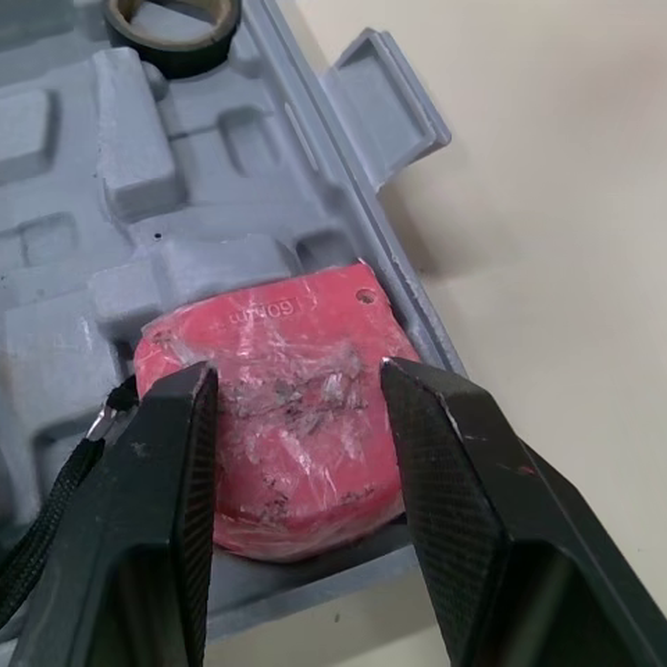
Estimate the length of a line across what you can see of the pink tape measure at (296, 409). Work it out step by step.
Physical size ≈ 5.7 cm
Edges: (237, 291), (360, 537)
Size in the image = √((360 - 237)² + (537 - 291)²) = 275 px
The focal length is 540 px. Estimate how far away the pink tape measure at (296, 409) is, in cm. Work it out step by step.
Distance from the camera = focal length · physical size / size in the image = 540 · 5.7 / 275 = 11.2 cm
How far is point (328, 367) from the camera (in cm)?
10.9
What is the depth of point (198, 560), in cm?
6.8
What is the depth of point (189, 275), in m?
0.131
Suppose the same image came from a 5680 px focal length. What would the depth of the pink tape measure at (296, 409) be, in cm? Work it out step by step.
Distance from the camera = focal length · physical size / size in the image = 5680 · 5.7 / 275 = 117.7 cm
